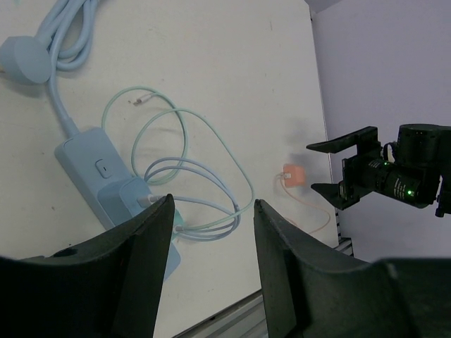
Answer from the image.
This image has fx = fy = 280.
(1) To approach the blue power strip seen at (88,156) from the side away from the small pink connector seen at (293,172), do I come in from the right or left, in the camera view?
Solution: Left
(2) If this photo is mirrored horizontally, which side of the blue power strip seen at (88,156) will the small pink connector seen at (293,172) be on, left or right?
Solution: Left
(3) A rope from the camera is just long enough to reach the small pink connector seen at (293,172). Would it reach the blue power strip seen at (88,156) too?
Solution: Yes
